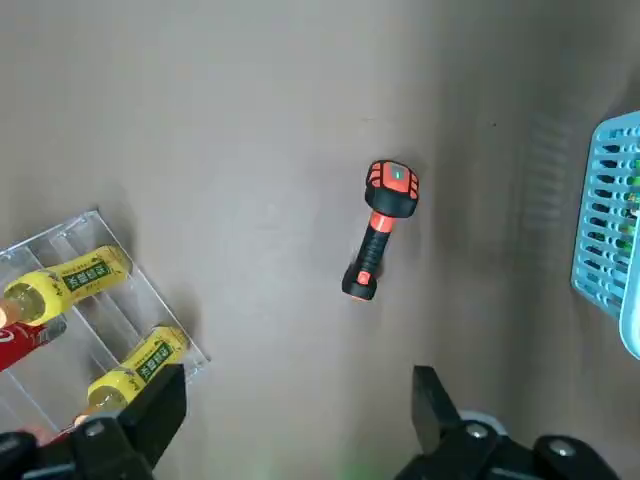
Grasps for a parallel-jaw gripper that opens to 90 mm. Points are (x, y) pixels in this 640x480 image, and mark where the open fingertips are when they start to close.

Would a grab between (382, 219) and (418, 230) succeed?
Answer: No

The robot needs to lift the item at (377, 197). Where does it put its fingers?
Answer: [[359, 225], [394, 235]]

